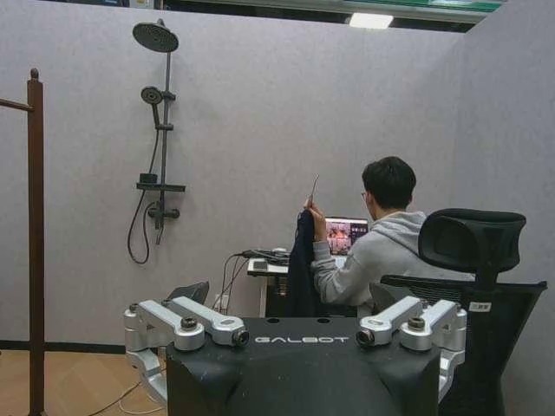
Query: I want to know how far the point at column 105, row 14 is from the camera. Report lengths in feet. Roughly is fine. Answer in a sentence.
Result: The depth of the point at column 105, row 14 is 7 feet.
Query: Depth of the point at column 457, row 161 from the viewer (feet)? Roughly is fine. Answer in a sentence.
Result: The photo places the point at column 457, row 161 at a depth of 7 feet.
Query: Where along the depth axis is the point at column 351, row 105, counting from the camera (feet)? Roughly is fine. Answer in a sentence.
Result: In this image, the depth of the point at column 351, row 105 is roughly 7 feet.
